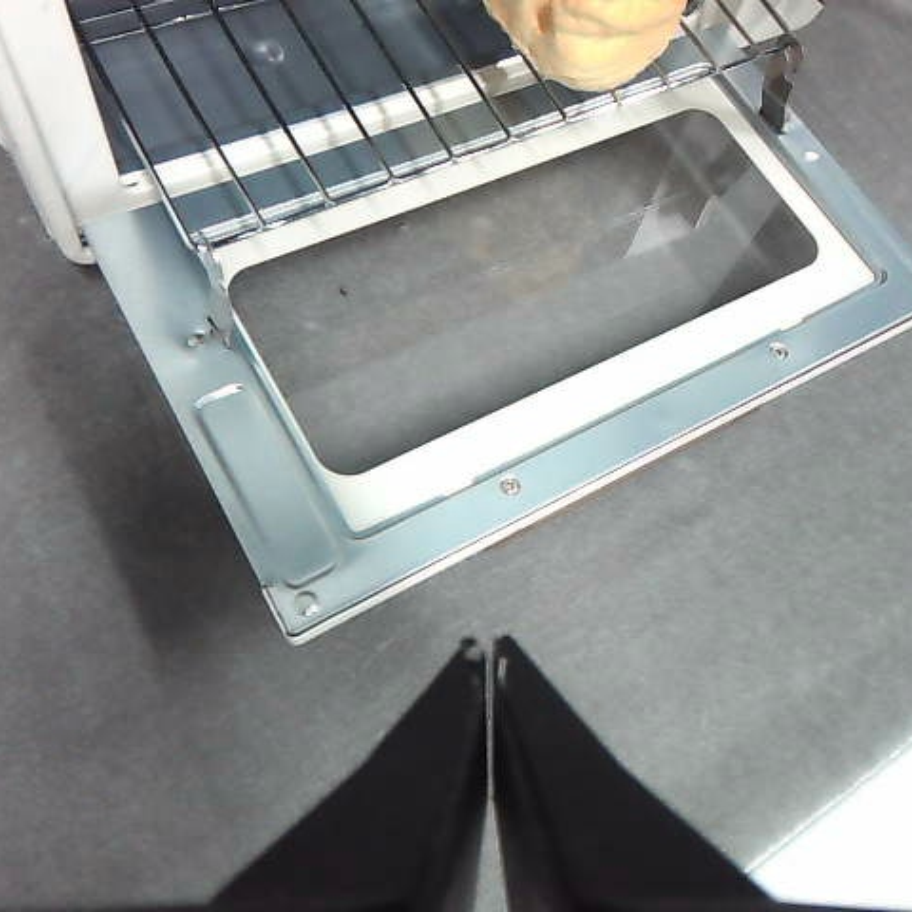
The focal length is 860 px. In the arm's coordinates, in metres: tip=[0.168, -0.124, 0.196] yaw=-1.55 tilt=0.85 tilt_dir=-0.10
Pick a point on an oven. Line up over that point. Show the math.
Oven: at (591, 428)
Where the gripper would land: (419, 805)
Gap right in the picture ≈ 0.051 m
Gap up in the picture ≈ 0.116 m
Picture right, in the arm's axes = (cos(yaw), sin(yaw)) = (cos(-1.55), sin(-1.55)) = (0.021, -1.000)
Picture up, in the arm's axes = (-sin(yaw), cos(yaw)) = (1.000, 0.021)
Move = gap right × picture right + gap up × picture up = 0.051 × (0.021, -1.000) + 0.116 × (1.000, 0.021) = (0.117, -0.049) m
Target = tip + move = (0.168, -0.124) + (0.117, -0.049) = (0.285, -0.173) m
Length of the move = √(0.117² + (-0.049)²) = 0.127 m
Lined up before moving (within 0.02 m)? 0.127 ≥ 0.02, so no
